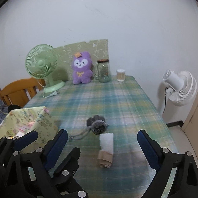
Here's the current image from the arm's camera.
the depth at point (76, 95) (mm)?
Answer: 476 mm
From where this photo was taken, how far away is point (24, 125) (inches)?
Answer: 10.0 in
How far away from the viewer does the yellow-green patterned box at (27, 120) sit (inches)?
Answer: 10.1 in
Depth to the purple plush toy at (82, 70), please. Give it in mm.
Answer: 574 mm
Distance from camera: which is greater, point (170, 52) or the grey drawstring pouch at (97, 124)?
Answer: Point (170, 52)
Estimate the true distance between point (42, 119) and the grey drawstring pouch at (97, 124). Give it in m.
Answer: 0.150 m
